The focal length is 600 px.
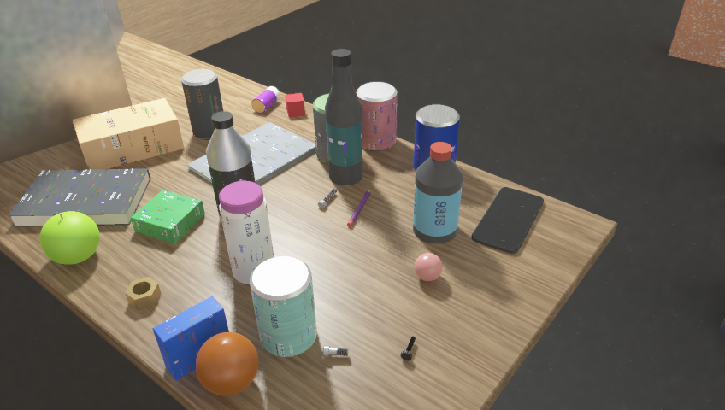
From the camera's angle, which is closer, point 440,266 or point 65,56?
point 440,266

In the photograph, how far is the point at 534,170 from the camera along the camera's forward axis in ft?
8.284

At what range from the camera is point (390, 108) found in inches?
42.64

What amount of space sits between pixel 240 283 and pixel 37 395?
3.892ft

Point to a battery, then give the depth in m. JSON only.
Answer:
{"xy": [266, 99], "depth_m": 1.246}

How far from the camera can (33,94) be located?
43.34 inches

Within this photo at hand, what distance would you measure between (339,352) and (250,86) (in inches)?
30.93

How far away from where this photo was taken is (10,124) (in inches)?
43.34

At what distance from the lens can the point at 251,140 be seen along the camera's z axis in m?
1.151

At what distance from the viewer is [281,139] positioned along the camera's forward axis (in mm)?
1152

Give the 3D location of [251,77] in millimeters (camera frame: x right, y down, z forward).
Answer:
(-599, -692, 3270)

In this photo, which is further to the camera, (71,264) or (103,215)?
(103,215)

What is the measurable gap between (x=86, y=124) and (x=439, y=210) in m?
0.672

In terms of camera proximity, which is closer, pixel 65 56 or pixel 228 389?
pixel 228 389

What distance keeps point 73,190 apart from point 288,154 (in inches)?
14.47

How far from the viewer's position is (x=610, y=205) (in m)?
2.329

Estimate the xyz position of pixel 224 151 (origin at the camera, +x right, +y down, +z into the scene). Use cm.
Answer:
(-20.1, -7.8, 88.1)

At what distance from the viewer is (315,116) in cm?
105.4
